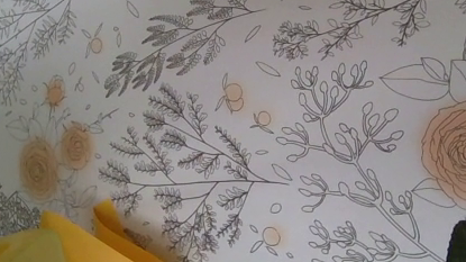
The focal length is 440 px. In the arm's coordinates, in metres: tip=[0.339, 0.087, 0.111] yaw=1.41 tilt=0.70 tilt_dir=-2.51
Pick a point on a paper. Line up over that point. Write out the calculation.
Paper: pixel (309, 37)
Where the gripper would land: (380, 171)
Offset right in the picture ≈ -0.030 m
Offset up in the picture ≈ 0.057 m
Picture right, in the arm's axes = (cos(yaw), sin(yaw)) = (cos(1.41), sin(1.41)) = (0.160, 0.987)
Picture up, in the arm's axes = (-sin(yaw), cos(yaw)) = (-0.987, 0.160)
Move = offset right × picture right + offset up × picture up = -0.030 × (0.160, 0.987) + 0.057 × (-0.987, 0.160) = (-0.061, -0.020) m
Goal = tip + move = (0.339, 0.087) + (-0.061, -0.020) = (0.278, 0.067) m
Distance to move = √((-0.061)² + (-0.020)²) = 0.064 m
Lined up before moving (within 0.02 m)? 0.064 ≥ 0.02, so no
